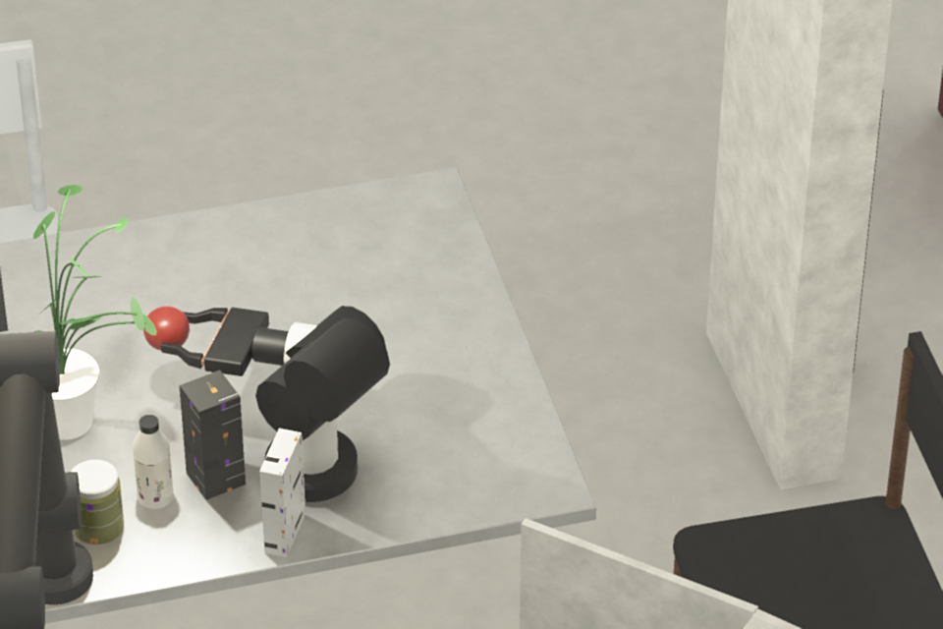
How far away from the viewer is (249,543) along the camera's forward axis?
16.457ft

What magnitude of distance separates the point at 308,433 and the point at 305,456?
9.1 centimetres

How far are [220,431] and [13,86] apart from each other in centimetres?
138.6

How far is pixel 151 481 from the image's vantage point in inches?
198.08

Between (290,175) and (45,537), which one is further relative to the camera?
(290,175)

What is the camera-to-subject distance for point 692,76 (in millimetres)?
7426

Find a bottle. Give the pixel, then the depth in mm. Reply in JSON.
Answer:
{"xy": [152, 465], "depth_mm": 5009}

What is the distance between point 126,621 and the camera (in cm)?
618.3

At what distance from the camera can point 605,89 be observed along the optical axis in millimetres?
7389

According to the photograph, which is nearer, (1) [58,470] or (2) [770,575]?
(1) [58,470]

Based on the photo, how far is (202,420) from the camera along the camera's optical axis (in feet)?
16.32

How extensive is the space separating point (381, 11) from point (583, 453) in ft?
4.99

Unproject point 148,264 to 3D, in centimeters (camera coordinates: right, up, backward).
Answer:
(-53.8, 8.3, -549.8)

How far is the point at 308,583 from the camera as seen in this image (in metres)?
6.26

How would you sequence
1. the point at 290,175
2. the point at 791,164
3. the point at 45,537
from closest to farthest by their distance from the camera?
the point at 45,537 → the point at 791,164 → the point at 290,175

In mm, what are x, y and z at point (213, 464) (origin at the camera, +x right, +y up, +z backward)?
(-395, -229, -5045)

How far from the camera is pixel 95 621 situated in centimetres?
618.3

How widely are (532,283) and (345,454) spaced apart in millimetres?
1839
